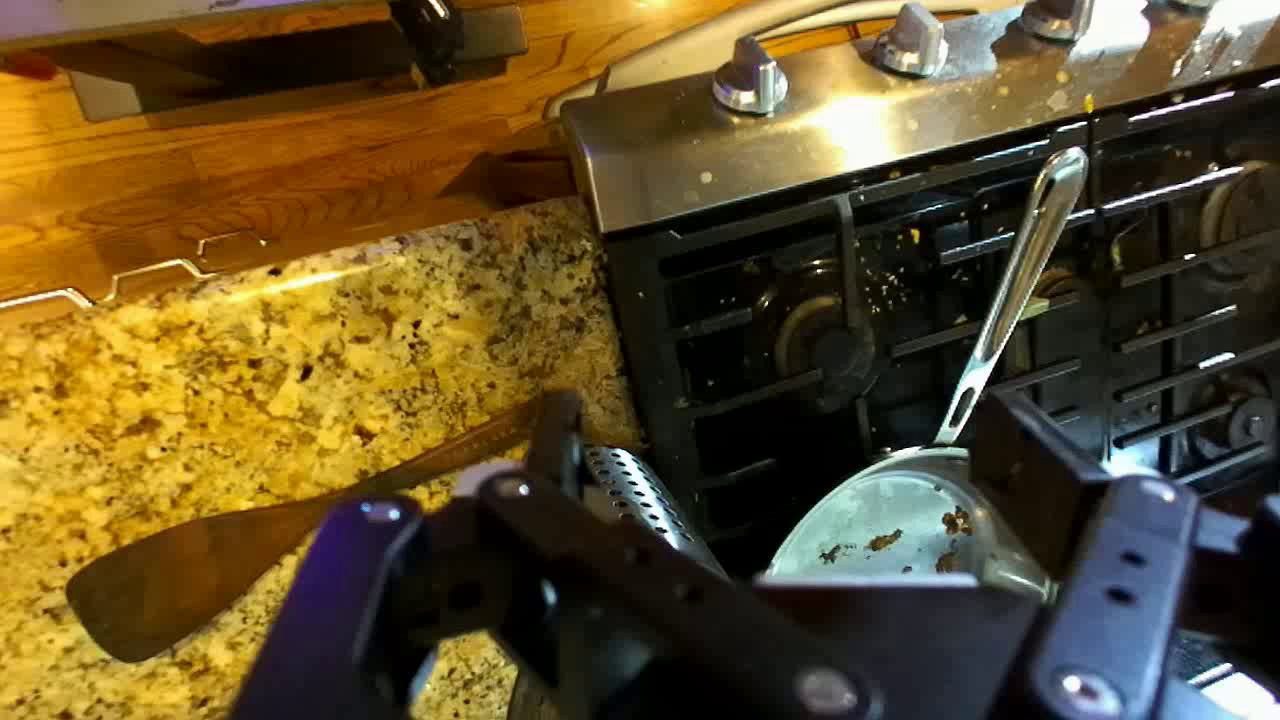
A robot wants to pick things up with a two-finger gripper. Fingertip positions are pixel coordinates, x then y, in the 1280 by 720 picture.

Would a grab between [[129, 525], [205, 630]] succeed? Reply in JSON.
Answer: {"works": true}

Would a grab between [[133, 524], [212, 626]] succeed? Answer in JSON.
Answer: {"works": true}

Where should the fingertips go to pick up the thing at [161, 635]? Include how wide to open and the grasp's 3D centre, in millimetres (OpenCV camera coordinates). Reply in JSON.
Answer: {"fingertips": [[145, 517], [212, 631]], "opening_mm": 90, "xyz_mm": [-299, 138, 471]}

